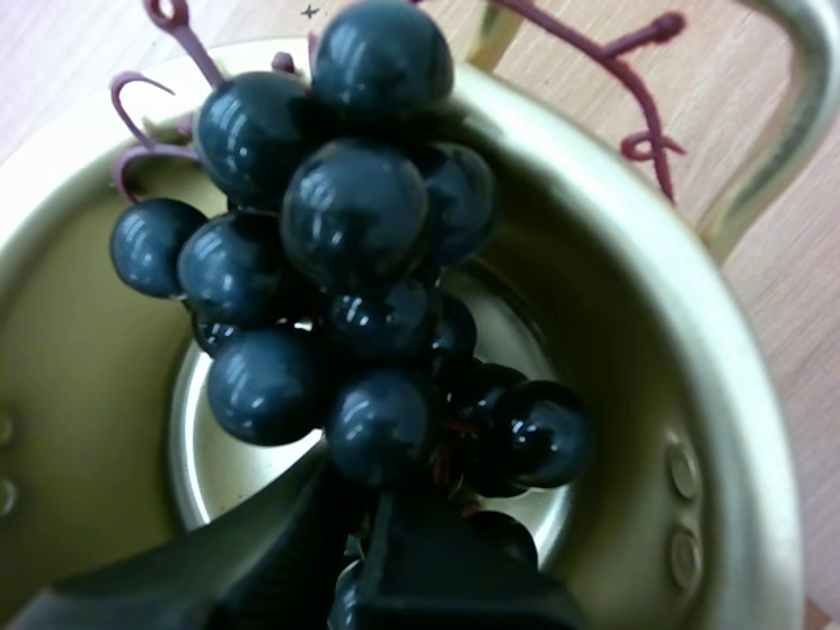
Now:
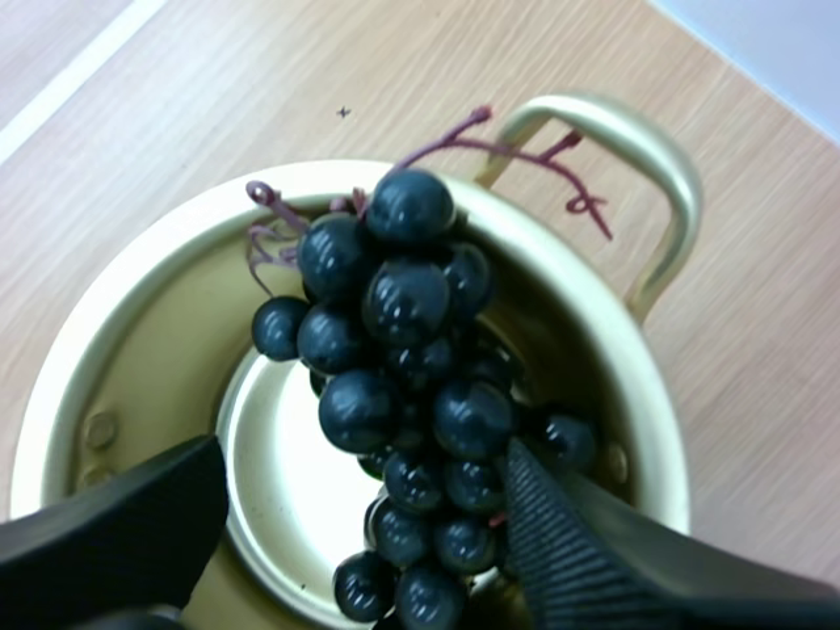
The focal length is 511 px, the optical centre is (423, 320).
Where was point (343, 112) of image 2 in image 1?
[309, 12]
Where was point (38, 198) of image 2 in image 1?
out of view
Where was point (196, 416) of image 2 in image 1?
[140, 409]
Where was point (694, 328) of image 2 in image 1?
[772, 274]
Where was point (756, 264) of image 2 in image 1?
out of view
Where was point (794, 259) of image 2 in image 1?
out of view
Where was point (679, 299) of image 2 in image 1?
[751, 236]
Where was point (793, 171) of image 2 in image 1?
out of view
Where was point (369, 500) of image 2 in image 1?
hidden
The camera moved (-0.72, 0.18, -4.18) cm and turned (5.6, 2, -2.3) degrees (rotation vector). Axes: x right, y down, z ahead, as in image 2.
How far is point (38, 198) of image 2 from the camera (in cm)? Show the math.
Same point in image 1: out of view, so can't triangulate
Estimated depth ≈ 22.0 cm
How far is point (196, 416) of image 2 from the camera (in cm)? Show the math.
Same point in image 1: (140, 409)
Lens distortion: small
With the camera's turn undone = (140, 409) rotated by (-5.6, -2, 2.3) degrees = (105, 452)
Shift in x = 105 - 196 = -91 px
Pixels from centre = 105 - 423 = -318 px
Depth = (focal length * move right - pixels from centre * move ahead) / shift = (511 * (-0.72) - (-318) * (-4.18)) / (-91) = (-367.92 - 1329.24) / (-91) = -1697.16 / (-91) = 18.7 cm
